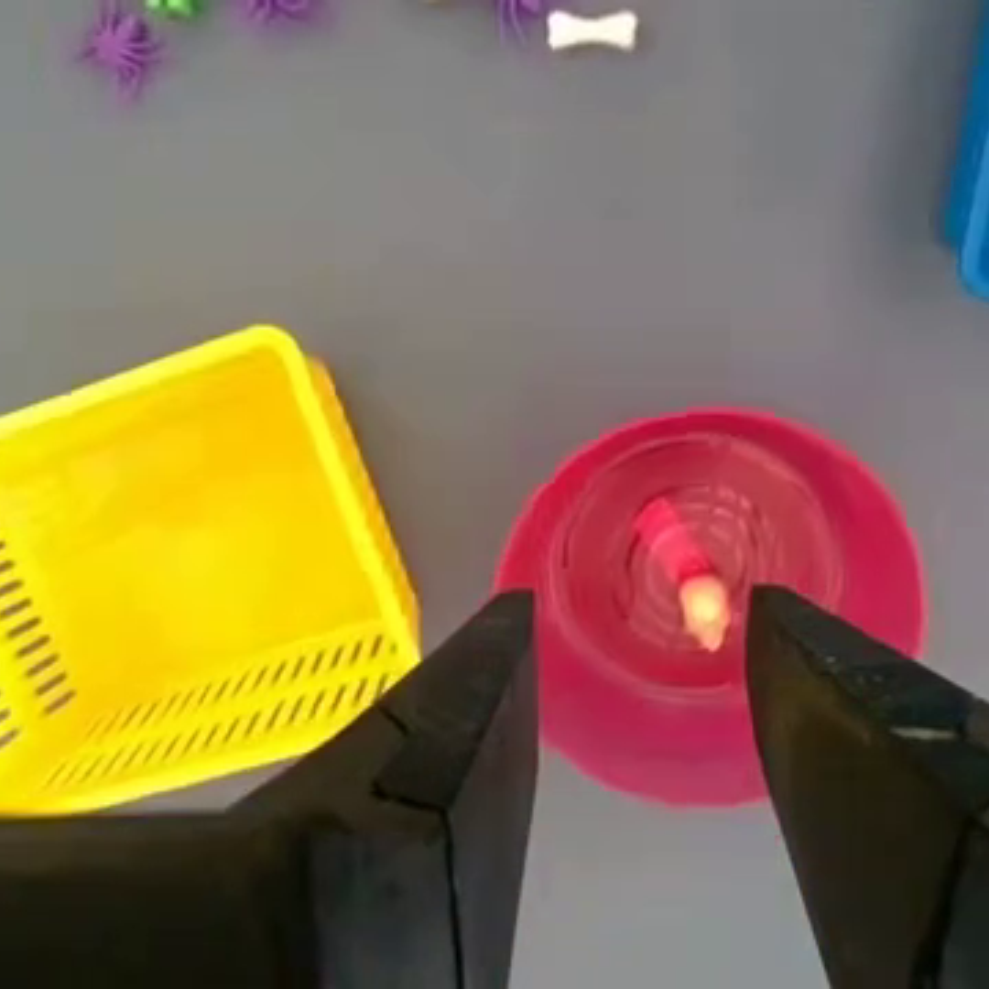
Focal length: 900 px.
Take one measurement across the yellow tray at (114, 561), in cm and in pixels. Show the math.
Physical span ≈ 11.3 cm
Opposite edges: (50, 398), (188, 783)
Span in pixels = √((188 − 50)² + (783 − 398)²) = 409 px
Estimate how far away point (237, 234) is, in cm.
27.4
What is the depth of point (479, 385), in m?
0.279
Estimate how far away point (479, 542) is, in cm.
29.1
